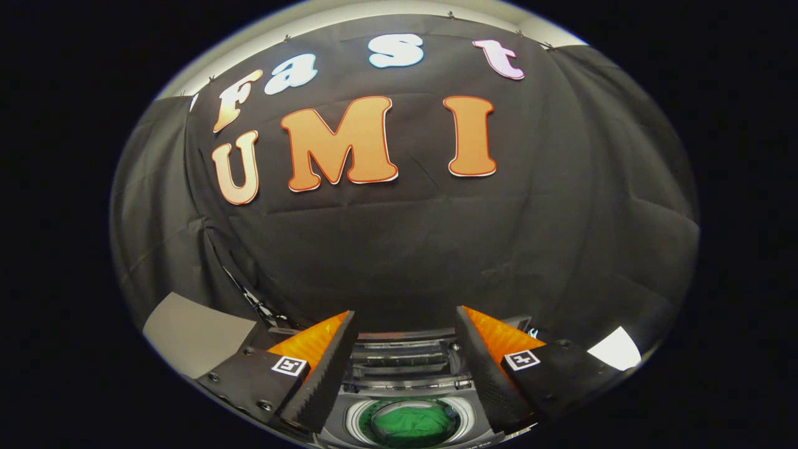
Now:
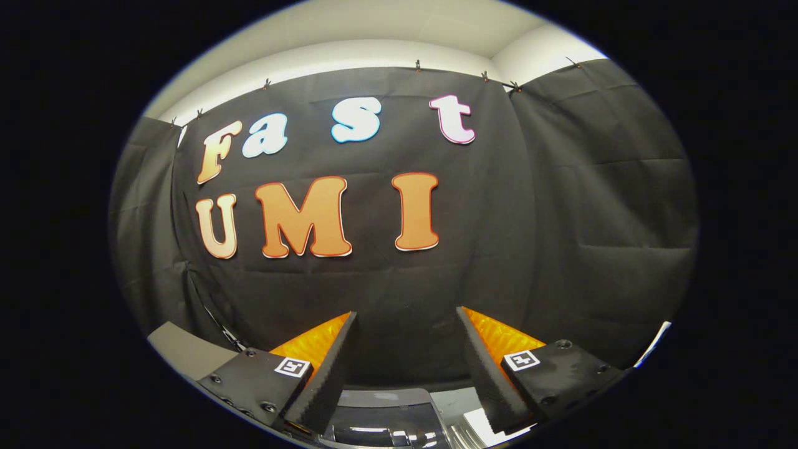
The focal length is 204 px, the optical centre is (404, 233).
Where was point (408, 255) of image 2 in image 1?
[462, 183]
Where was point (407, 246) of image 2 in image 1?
[462, 171]
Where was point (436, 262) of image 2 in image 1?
[492, 193]
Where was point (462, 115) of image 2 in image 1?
[508, 56]
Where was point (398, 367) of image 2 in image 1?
[438, 319]
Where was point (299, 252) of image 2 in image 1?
[334, 180]
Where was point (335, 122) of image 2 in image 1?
[372, 52]
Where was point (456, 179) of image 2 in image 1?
[510, 110]
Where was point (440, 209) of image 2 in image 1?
[496, 136]
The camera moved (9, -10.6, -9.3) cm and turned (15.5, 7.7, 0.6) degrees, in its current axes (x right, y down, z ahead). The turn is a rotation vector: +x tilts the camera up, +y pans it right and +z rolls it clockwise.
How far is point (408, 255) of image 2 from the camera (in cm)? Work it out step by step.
Same point in image 1: (462, 183)
Lens distortion: too large to triangulate
Depth by eye ≈ 79.2 cm
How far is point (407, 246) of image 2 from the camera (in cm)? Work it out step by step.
Same point in image 1: (462, 171)
Lens distortion: too large to triangulate
Depth by eye ≈ 78.3 cm
